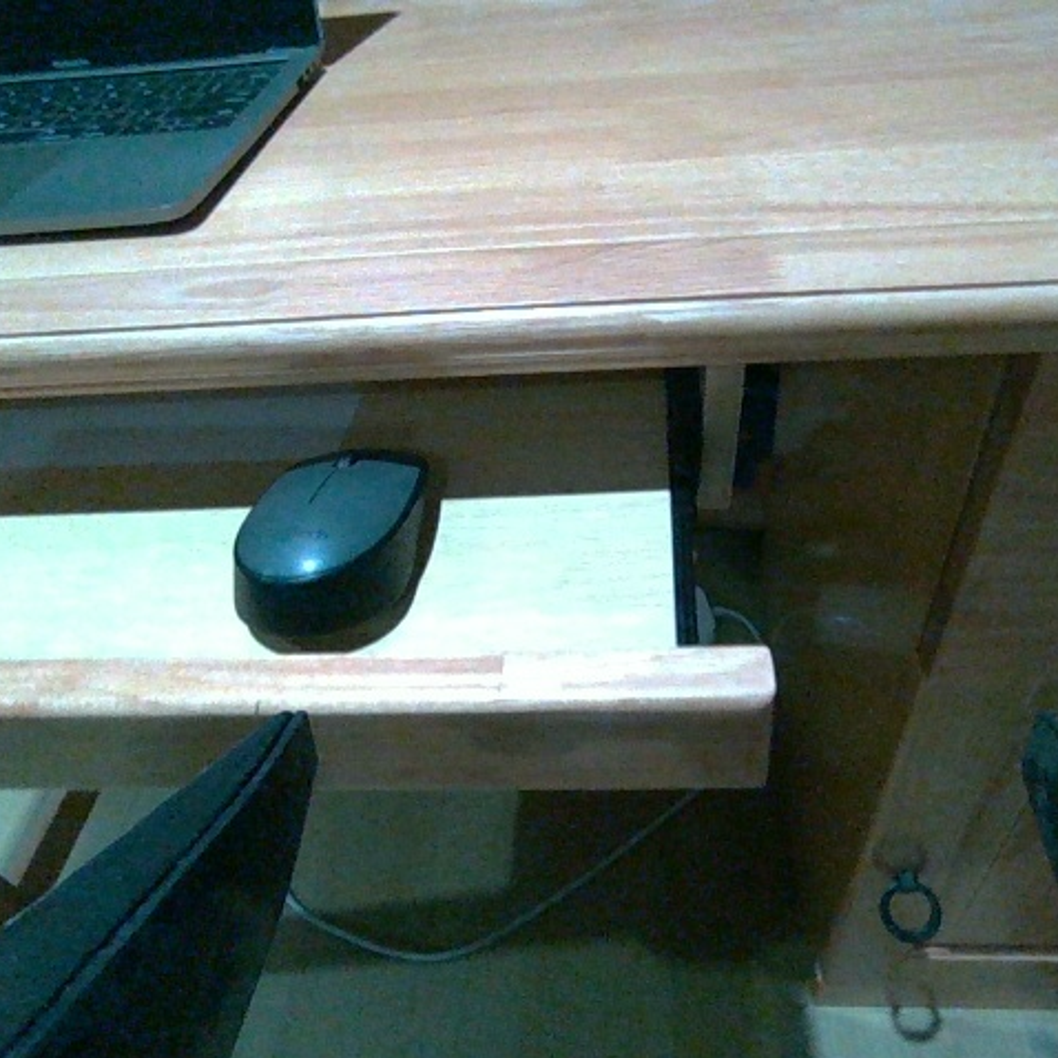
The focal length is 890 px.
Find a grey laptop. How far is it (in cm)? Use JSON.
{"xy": [23, 116], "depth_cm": 44.9}
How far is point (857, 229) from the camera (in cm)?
30.8
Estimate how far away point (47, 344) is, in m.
0.291
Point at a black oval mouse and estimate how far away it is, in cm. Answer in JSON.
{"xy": [326, 543], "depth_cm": 28.2}
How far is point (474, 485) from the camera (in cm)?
33.4
